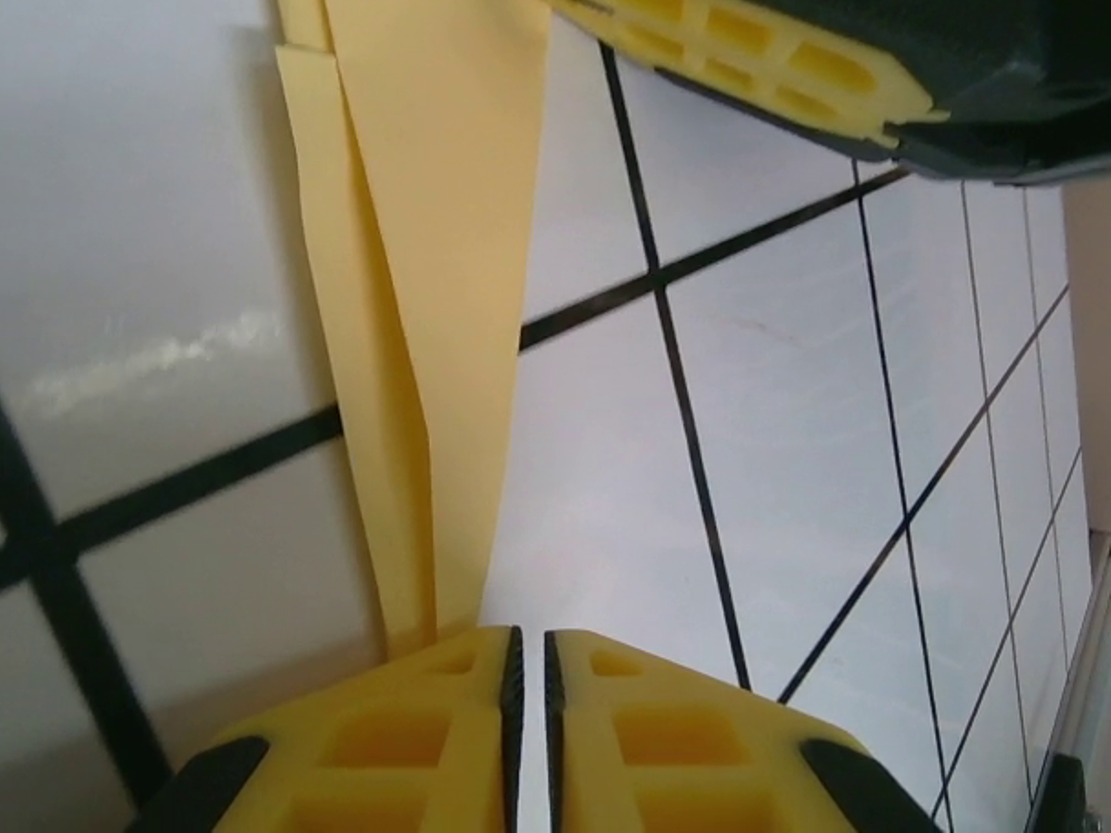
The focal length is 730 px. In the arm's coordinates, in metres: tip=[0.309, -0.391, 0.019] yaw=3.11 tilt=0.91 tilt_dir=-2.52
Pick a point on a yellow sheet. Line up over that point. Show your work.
Yellow sheet: at (419, 119)
Where the gripper would land: (484, 646)
Error right in the picture ≈ -0.014 m
Error up in the picture ≈ 0.070 m
Picture right, in the arm's axes = (cos(yaw), sin(yaw)) = (cos(3.11), sin(3.11)) = (-1.000, 0.032)
Picture up, in the arm's axes = (-sin(yaw), cos(yaw)) = (-0.032, -1.000)
Move = error right × picture right + error up × picture up = -0.014 × (-1.000, 0.032) + 0.070 × (-0.032, -1.000) = (0.012, -0.070) m
Goal = tip + move = (0.309, -0.391) + (0.012, -0.070) = (0.321, -0.461) m
Distance to move = √(0.012² + (-0.070)²) = 0.071 m
Already lined up (within 0.02 m)? 0.071 ≥ 0.02, so no
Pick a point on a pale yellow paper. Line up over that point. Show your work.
Pale yellow paper: at (439, 37)
Where the gripper would land: (484, 646)
Error right in the picture ≈ -0.012 m
Error up in the picture ≈ 0.081 m
Picture right, in the arm's axes = (cos(yaw), sin(yaw)) = (cos(3.11), sin(3.11)) = (-1.000, 0.032)
Picture up, in the arm's axes = (-sin(yaw), cos(yaw)) = (-0.032, -1.000)
Move = error right × picture right + error up × picture up = -0.012 × (-1.000, 0.032) + 0.081 × (-0.032, -1.000) = (0.009, -0.081) m
Goal = tip + move = (0.309, -0.391) + (0.009, -0.081) = (0.318, -0.472) m
Distance to move = √(0.009² + (-0.081)²) = 0.081 m
Already lined up (within 0.02 m)? 0.081 ≥ 0.02, so no
